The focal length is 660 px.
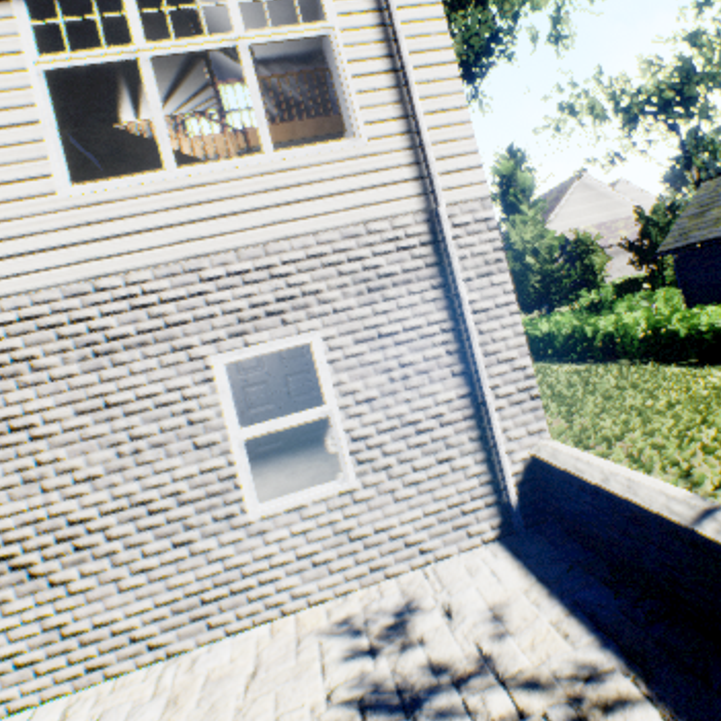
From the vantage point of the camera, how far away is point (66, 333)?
6.49 metres

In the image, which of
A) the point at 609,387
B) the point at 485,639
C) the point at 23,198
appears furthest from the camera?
the point at 609,387

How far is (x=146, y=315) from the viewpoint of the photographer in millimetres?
6546

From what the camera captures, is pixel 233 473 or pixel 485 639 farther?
pixel 233 473

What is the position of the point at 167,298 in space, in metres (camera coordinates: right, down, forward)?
(-1.76, -0.62, 6.56)

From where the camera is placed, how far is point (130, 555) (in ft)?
21.7

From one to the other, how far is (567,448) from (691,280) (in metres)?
19.1

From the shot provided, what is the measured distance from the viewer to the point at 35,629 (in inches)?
258

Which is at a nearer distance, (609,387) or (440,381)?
(440,381)

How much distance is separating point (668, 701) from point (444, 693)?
58.4 inches

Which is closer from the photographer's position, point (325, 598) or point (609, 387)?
point (325, 598)

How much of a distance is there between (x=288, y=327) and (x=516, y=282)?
97.6 feet

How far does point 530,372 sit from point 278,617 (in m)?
3.42

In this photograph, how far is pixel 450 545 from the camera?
6.89 metres

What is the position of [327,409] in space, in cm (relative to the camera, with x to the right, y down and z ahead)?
(-28, 46, 672)

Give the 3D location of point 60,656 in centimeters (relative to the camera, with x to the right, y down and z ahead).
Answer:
(-252, 252, 659)

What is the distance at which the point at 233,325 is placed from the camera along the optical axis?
6.62m

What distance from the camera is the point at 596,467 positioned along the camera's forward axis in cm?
553

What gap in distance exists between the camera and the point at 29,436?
6500 millimetres

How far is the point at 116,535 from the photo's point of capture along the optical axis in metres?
6.59

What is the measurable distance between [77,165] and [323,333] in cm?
881

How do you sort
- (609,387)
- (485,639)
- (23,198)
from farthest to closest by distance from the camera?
1. (609,387)
2. (23,198)
3. (485,639)

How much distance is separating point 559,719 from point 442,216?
4487 millimetres
